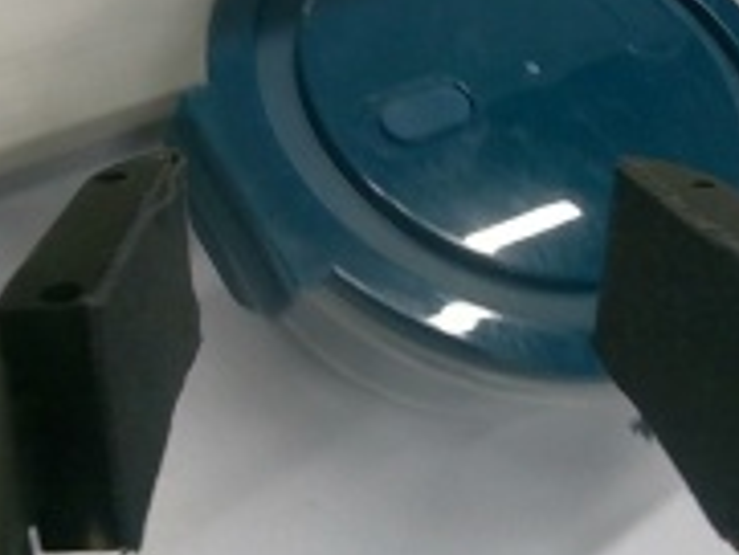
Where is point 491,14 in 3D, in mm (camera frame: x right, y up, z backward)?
(29, 63, -211)

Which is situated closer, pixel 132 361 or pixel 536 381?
pixel 132 361

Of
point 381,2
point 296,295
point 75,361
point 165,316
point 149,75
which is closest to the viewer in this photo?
point 75,361

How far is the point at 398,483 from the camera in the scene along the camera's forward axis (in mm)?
219

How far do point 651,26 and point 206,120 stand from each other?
4.66 inches

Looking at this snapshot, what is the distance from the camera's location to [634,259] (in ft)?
0.35

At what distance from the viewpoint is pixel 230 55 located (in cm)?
18.7

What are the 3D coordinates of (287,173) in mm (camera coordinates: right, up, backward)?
(-16, 21, -174)

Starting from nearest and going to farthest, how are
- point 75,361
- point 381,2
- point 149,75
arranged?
point 75,361
point 381,2
point 149,75

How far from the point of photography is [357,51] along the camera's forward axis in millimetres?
194

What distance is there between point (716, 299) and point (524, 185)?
99 mm

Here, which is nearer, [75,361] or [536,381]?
[75,361]

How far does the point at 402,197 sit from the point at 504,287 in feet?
0.09

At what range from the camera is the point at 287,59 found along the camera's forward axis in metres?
0.19

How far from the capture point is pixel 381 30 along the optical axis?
0.20 metres

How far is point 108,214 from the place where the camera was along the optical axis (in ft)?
0.31

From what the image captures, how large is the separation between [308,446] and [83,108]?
10.8 cm

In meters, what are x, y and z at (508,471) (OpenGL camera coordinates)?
(0.035, -0.049, -0.228)

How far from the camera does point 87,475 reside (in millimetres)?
83

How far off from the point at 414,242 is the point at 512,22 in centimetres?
7.0

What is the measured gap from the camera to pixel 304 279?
164 mm

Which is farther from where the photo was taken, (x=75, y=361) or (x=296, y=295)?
(x=296, y=295)
